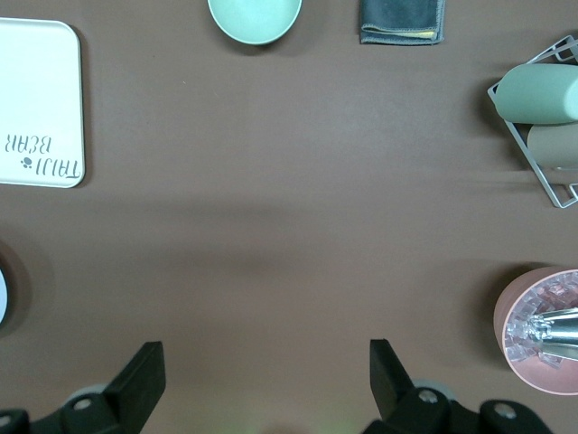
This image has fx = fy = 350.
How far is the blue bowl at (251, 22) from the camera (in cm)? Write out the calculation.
Physical span: about 11.6 cm
Opposite edges: (216, 22), (293, 22)
Apparent span = 293 - 216 = 77 px
Depth = focal length * physical span / apparent span = 350 * 11.6 / 77 = 52.7 cm
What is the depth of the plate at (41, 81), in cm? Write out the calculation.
Physical span: about 26.6 cm
Opposite edges: (42, 21), (42, 185)
Apparent span = 185 - 21 = 164 px
Depth = focal length * physical span / apparent span = 350 * 26.6 / 164 = 56.8 cm
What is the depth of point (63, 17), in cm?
55.9
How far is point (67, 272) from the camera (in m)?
0.63
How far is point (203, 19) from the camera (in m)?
0.55
